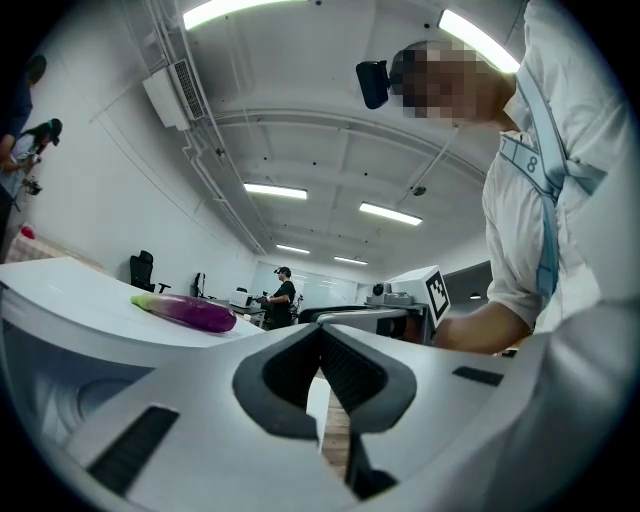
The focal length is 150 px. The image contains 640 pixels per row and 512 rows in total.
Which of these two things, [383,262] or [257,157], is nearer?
[257,157]

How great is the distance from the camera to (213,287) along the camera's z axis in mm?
3706

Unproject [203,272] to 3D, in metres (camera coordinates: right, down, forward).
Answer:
(-2.964, 0.463, 3.258)

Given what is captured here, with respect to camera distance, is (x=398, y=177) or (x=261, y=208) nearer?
(x=398, y=177)

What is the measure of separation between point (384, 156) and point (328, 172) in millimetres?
1154

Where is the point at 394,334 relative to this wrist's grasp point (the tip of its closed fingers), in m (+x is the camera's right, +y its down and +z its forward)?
(0.079, 0.041, 0.044)

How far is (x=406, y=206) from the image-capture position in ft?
10.80

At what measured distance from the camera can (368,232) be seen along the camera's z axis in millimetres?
4897

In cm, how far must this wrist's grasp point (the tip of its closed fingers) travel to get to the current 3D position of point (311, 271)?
565.0

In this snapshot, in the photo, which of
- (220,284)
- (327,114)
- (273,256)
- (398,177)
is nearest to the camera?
(327,114)

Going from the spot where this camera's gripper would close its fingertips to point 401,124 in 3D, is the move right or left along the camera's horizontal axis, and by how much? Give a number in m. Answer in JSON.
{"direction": "right", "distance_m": 1.079}

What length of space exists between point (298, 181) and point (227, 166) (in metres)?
1.63

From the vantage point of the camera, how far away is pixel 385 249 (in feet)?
18.69

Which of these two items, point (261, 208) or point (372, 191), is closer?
point (372, 191)

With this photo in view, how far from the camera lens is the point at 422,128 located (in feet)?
4.74

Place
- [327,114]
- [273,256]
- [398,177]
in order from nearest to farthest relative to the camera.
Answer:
1. [327,114]
2. [398,177]
3. [273,256]

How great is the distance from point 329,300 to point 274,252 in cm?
282.6

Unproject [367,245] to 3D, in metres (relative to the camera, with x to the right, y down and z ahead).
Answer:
(1.844, -0.346, 5.763)

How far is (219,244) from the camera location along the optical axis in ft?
12.24

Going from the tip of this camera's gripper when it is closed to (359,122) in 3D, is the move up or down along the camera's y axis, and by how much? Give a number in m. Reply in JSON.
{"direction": "up", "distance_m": 1.811}

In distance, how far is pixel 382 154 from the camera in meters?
2.24

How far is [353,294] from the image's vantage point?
541.7cm

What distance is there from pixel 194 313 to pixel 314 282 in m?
5.49

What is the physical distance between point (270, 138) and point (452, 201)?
400.8 cm

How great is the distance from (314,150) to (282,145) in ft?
2.04

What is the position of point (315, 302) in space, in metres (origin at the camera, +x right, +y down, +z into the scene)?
(-0.182, 1.766, 5.359)

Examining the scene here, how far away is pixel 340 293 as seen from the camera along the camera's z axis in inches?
215.45
